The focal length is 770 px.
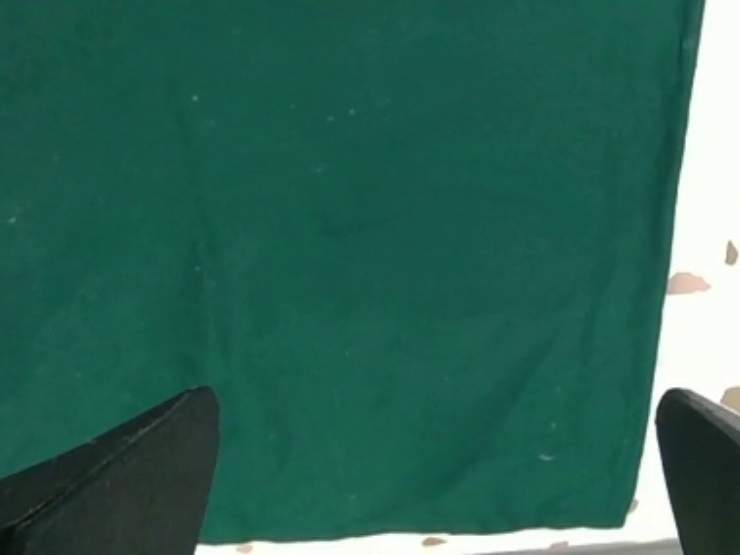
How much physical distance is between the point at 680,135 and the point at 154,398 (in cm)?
24.4

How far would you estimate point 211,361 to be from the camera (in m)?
0.334

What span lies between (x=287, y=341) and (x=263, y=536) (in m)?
0.120

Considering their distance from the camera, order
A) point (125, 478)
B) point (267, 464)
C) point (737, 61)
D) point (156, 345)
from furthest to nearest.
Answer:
1. point (267, 464)
2. point (156, 345)
3. point (737, 61)
4. point (125, 478)

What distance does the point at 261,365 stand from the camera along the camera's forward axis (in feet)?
1.096

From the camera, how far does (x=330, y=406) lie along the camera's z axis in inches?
13.51

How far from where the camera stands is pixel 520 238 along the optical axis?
301 mm

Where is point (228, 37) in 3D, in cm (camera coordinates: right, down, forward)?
(-4.7, -8.1, 26.8)

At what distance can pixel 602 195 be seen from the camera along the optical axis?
0.953 feet

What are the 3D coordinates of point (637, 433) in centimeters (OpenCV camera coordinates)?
(12.5, 7.3, 34.7)

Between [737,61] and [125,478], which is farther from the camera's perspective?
[737,61]

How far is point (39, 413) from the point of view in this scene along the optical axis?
34.9 cm

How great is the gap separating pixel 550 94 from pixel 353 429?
171 mm

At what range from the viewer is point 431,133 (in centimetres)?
28.1

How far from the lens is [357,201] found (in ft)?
0.967

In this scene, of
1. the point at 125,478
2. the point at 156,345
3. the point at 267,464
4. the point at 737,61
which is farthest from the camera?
the point at 267,464

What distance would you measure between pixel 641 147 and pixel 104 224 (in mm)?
206

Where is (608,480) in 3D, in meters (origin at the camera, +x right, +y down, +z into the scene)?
(0.117, 0.099, 0.361)

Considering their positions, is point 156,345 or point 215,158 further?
point 156,345

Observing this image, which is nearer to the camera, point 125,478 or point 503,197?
point 125,478

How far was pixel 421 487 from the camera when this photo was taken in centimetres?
36.7

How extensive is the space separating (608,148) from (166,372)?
205 mm

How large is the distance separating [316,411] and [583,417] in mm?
122
